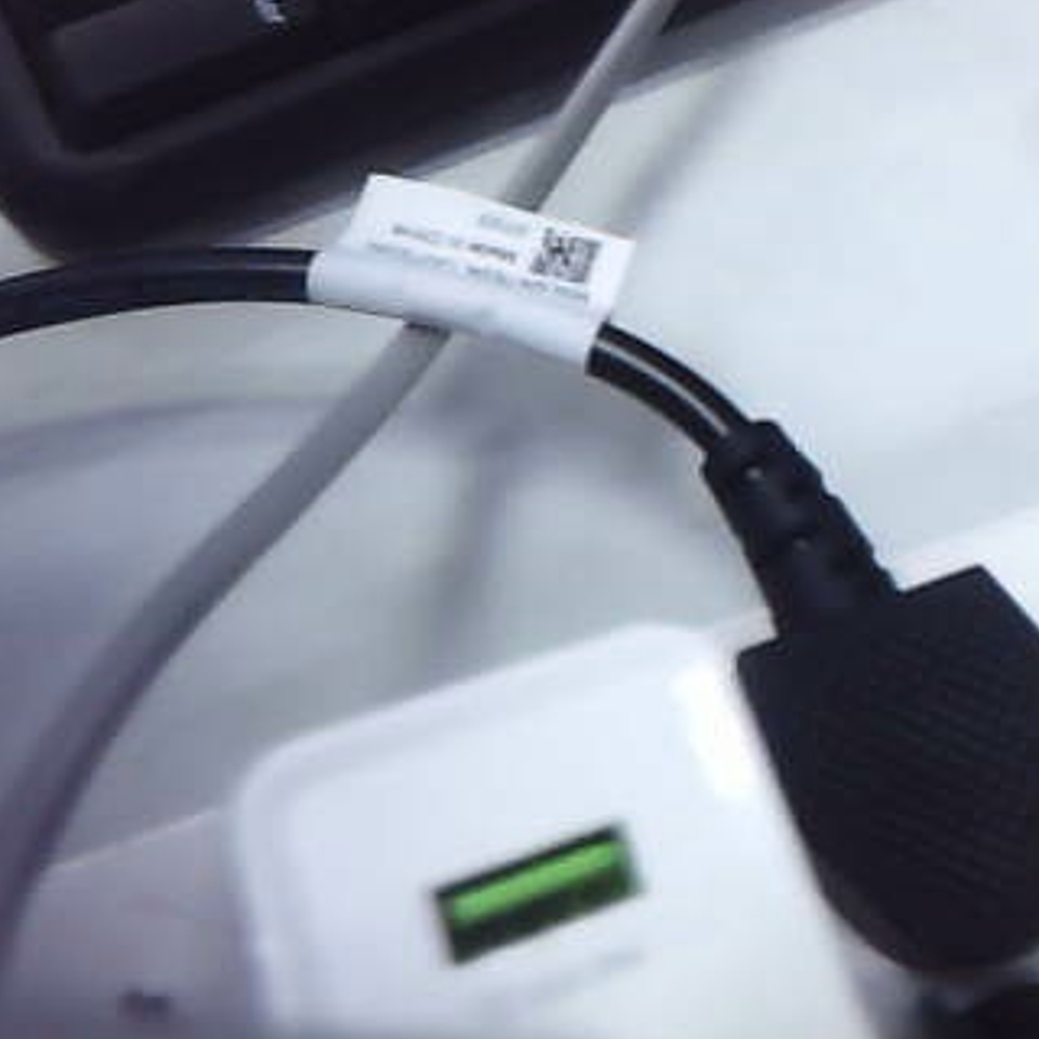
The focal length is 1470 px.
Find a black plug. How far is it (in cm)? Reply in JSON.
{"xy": [910, 709], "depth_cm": 14.1}
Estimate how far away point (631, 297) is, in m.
0.215
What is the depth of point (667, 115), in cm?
22.8
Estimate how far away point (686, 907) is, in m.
0.089
